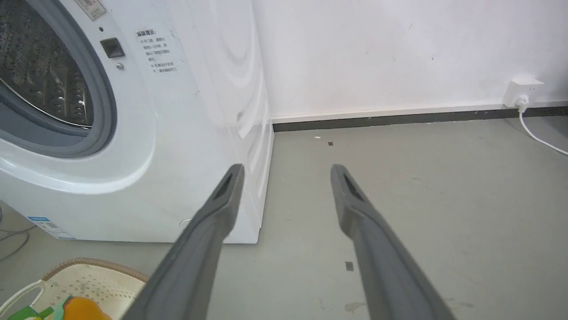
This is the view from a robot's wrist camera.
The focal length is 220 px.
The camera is 535 millimetres above the floor.
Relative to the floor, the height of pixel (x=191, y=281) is 474 millimetres.
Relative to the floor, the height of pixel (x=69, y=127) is 341 millimetres.
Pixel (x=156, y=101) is 421 millimetres above the floor.
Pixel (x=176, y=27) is 499 millimetres above the floor.
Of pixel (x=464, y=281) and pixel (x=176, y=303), pixel (x=176, y=303) is higher.
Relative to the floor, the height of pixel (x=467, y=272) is 0 millimetres.
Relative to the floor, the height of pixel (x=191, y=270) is 473 millimetres.
